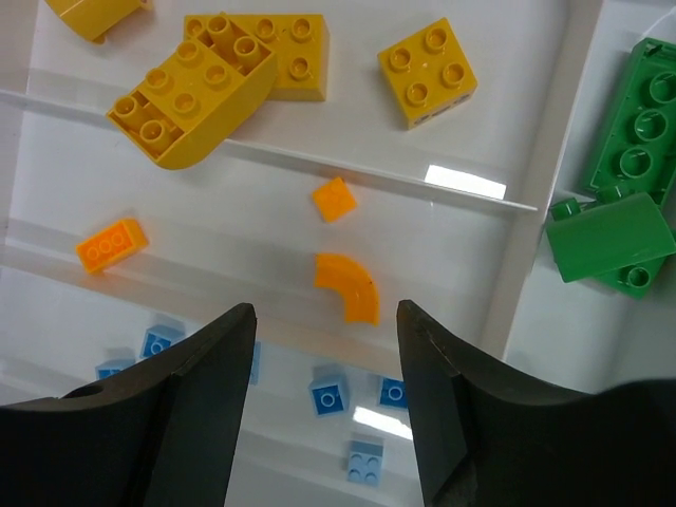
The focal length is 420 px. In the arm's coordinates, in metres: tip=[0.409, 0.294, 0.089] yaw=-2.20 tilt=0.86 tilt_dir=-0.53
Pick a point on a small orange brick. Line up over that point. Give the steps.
Small orange brick: pixel (334, 200)
Going straight down, the gripper lands at: (341, 295)
Error right in the picture ≈ -0.002 m
Error up in the picture ≈ 0.044 m
Picture right, in the arm's axes = (cos(yaw), sin(yaw)) = (cos(-2.20), sin(-2.20)) = (-0.589, -0.808)
Picture up, in the arm's axes = (-sin(yaw), cos(yaw)) = (0.808, -0.589)
Move = error right · picture right + error up · picture up = -0.002 · (-0.589, -0.808) + 0.044 · (0.808, -0.589) = (0.037, -0.024) m
Target = tip + move = (0.409, 0.294) + (0.037, -0.024) = (0.446, 0.270) m
Distance to move = √(0.037² + (-0.024)²) = 0.044 m
Lined up already (within 0.02 m)? 0.044 ≥ 0.02, so no
